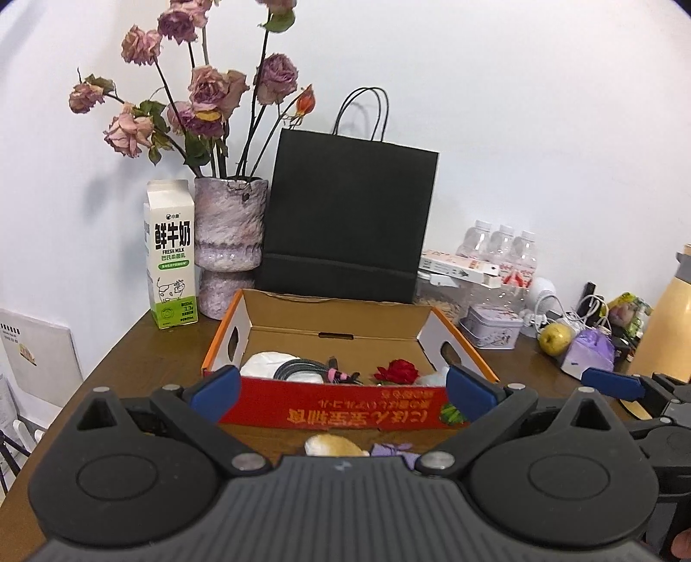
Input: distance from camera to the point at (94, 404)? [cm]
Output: 6.9cm or so.
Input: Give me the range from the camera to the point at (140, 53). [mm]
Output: Approximately 291mm.
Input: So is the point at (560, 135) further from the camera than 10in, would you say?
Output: yes
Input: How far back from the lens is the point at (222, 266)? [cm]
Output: About 47.3cm from the camera.
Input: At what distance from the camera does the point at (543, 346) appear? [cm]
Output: Maybe 55.3cm.
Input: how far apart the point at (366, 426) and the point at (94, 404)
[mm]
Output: My estimate is 299mm.
